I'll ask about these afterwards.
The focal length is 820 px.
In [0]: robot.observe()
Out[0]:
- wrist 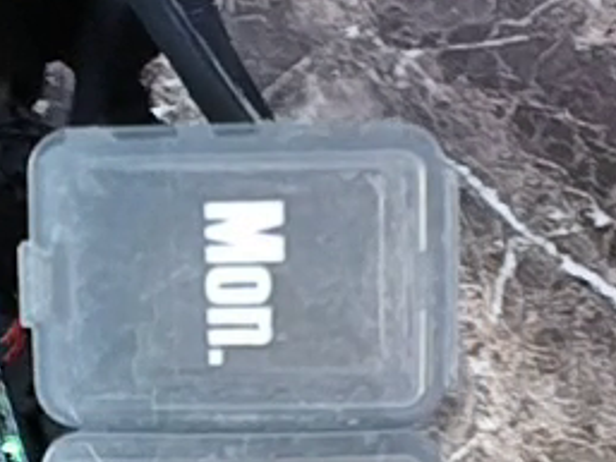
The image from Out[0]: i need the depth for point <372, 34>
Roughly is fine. 438 millimetres
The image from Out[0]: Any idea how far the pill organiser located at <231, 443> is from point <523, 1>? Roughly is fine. 377 millimetres
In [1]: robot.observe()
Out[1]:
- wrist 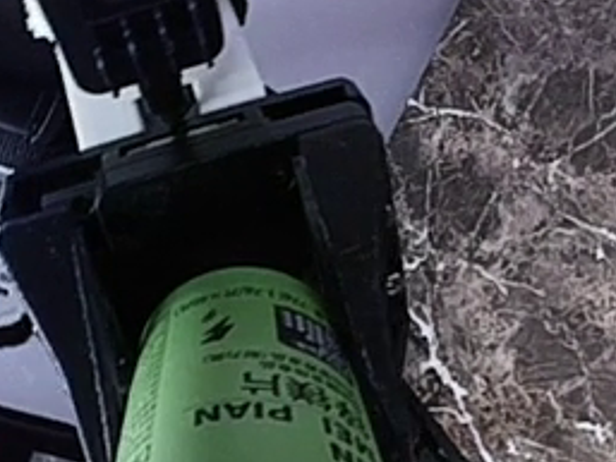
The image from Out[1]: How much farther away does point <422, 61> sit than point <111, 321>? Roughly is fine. 634 millimetres
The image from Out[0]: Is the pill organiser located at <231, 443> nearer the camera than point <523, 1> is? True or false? true
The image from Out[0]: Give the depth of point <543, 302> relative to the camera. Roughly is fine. 335 millimetres
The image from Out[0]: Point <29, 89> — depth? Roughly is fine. 200 millimetres
